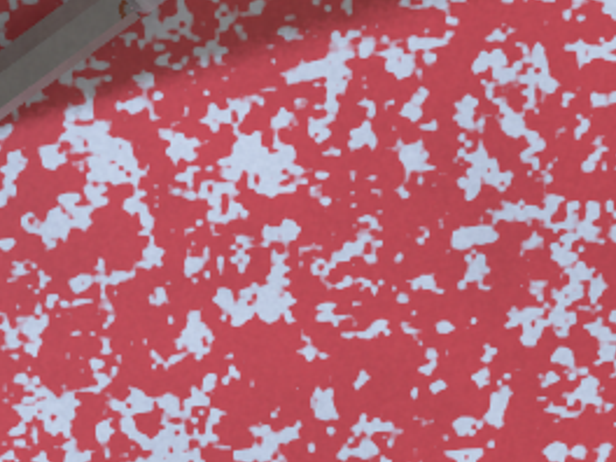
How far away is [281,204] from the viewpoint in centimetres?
20.9

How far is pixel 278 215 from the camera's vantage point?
21.0 cm

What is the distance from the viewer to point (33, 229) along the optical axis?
0.205 m

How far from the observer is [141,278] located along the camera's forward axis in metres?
0.210

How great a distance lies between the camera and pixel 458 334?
0.719 feet
